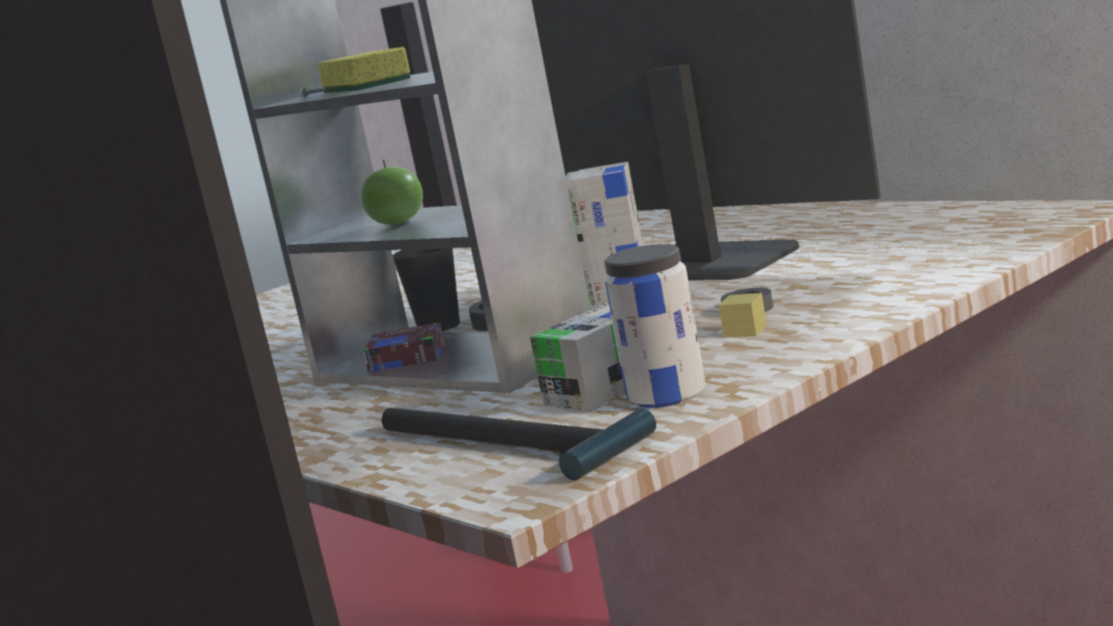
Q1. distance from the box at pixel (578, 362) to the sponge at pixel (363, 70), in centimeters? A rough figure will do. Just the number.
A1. 45

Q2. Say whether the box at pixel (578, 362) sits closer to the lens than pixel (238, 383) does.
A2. No.

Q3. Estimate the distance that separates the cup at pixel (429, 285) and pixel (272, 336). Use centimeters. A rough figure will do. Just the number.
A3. 32

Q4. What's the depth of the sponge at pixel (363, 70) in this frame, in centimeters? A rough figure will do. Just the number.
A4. 155

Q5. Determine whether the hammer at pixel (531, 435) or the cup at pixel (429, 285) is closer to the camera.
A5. hammer

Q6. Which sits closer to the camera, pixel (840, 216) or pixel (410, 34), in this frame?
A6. pixel (840, 216)

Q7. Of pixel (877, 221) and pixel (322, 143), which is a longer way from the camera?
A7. pixel (877, 221)

